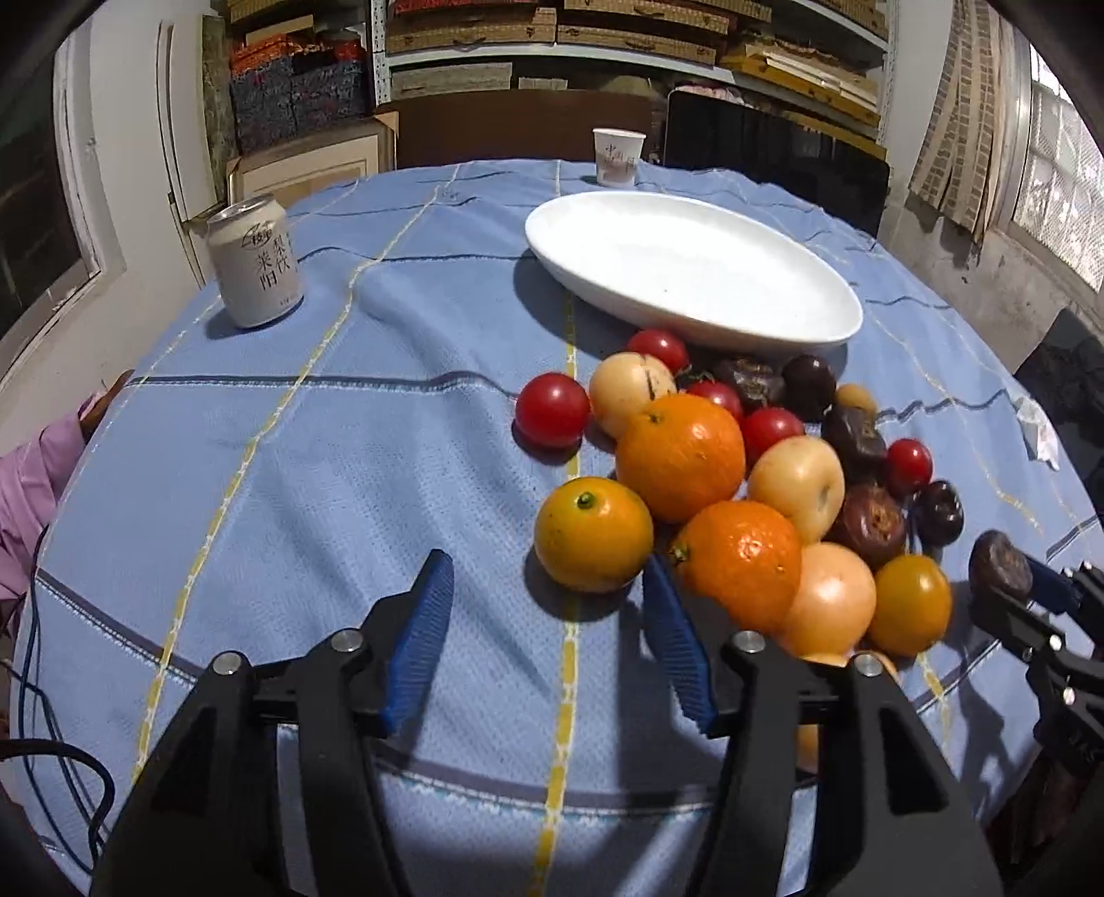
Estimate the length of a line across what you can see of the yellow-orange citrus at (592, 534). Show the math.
Actual span ≈ 3.5 cm
Opposite edges: (561, 585), (622, 485)
Apparent span = √((622 - 561)² + (585 - 485)²) = 117 px
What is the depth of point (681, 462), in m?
0.13
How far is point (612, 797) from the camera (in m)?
0.09
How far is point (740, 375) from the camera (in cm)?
18.7
